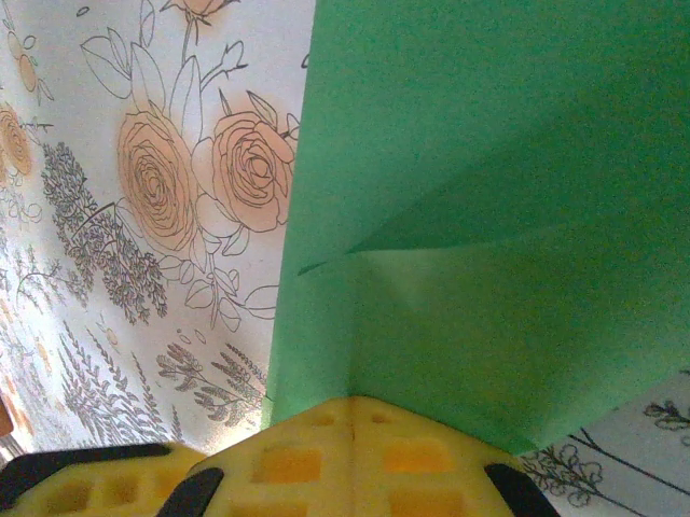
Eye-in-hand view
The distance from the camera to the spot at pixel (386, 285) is 7.6 centimeters.
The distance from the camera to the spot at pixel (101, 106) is 12.1 centimeters.
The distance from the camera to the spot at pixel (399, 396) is 8.3 centimeters.
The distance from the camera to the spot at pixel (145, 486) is 10.8 centimeters.
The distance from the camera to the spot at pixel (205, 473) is 6.2 centimeters.
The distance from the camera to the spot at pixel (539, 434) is 6.7 centimeters.
